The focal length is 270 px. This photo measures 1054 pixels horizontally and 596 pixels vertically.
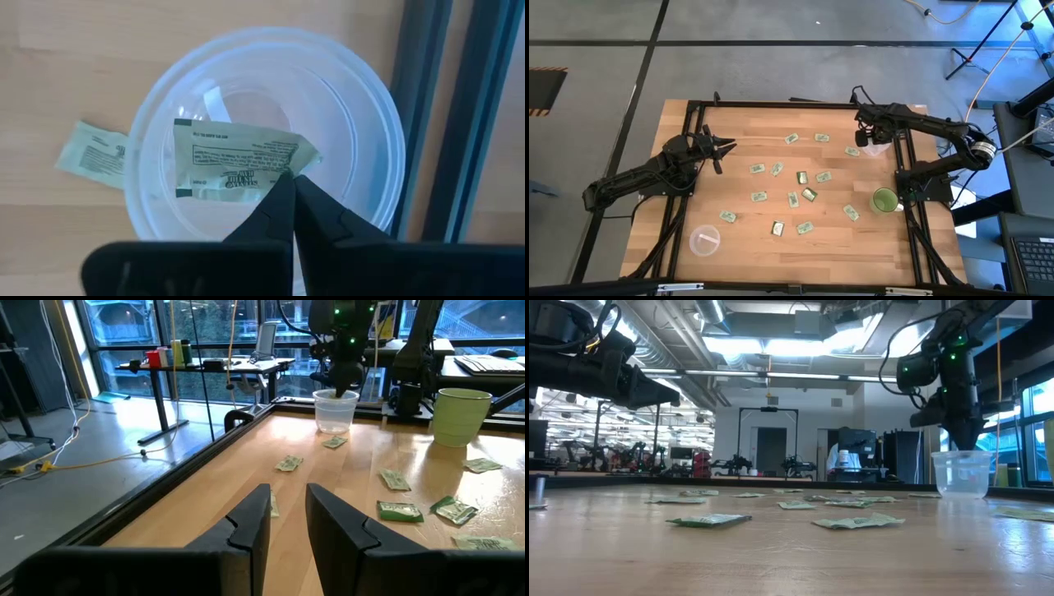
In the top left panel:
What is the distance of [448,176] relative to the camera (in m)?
0.203

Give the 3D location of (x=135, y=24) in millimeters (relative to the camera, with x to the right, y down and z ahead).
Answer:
(-75, -73, 158)

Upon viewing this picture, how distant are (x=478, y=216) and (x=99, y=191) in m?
0.296

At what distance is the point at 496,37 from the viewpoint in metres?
0.183

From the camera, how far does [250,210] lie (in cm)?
19.1

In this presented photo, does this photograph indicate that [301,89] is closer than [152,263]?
No

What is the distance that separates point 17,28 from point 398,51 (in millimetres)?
236

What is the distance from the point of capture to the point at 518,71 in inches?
8.09

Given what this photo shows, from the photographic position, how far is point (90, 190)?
172 mm

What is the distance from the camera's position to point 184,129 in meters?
0.098

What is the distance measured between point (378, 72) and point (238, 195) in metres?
0.143

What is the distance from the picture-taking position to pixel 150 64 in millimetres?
164

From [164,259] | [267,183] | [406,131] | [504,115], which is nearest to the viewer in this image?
[164,259]

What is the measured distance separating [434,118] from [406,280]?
204mm

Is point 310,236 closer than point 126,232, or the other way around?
point 310,236

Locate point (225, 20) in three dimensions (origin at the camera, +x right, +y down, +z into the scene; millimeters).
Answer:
(-21, -79, 166)

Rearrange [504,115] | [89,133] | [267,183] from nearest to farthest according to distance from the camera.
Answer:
[267,183]
[89,133]
[504,115]

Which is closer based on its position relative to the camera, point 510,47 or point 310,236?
point 310,236

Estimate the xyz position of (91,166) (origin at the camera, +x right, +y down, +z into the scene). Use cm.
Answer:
(-10.8, 1.2, 16.9)

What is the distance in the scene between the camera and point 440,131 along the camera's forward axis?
0.668 feet

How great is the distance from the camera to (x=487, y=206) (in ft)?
0.736

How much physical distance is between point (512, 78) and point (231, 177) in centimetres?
24.0

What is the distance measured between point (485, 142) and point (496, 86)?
0.132ft
